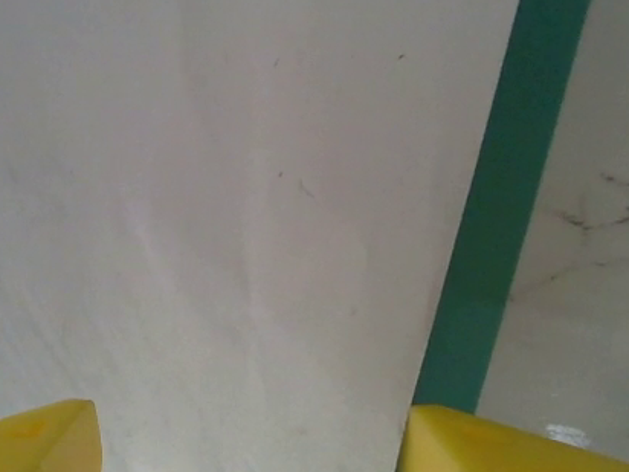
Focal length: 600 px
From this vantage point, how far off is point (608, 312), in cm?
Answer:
That's 11.2 centimetres.
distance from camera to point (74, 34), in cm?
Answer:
About 12.2 centimetres from the camera.
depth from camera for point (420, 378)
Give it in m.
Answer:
Depth: 0.125 metres.
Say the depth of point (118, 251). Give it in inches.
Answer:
5.3 inches from the camera.
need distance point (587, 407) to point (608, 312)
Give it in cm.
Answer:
Estimated: 1.9 centimetres.
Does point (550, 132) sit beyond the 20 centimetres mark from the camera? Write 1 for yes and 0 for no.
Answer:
0
